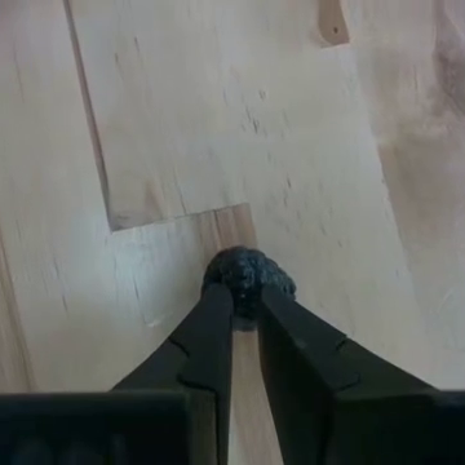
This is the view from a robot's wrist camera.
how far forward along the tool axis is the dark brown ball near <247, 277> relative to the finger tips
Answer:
Still 6 millimeters.
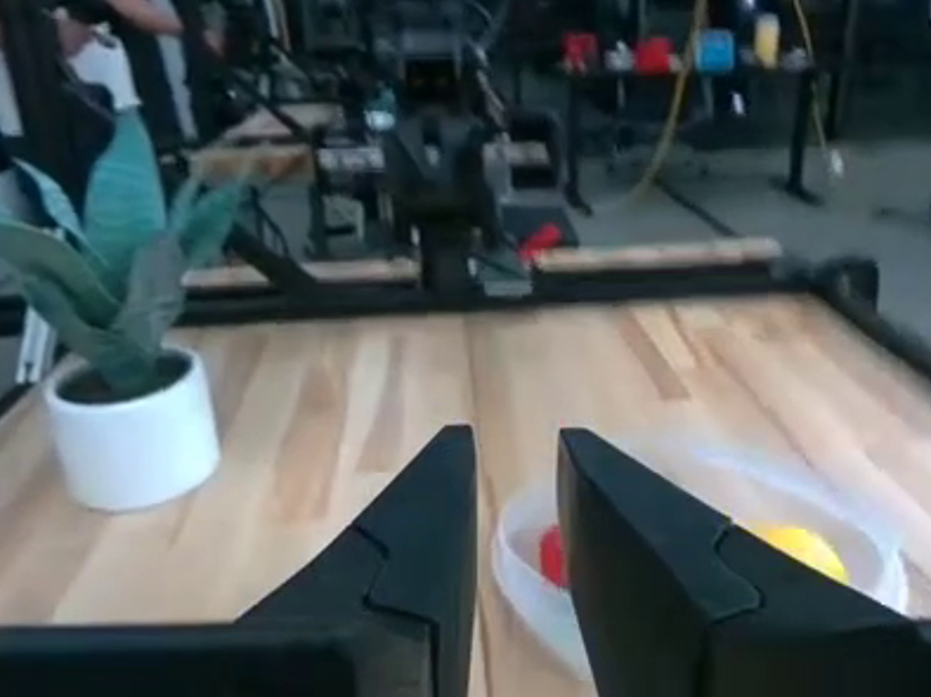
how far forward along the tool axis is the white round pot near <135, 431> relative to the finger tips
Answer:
Still 316 millimeters.
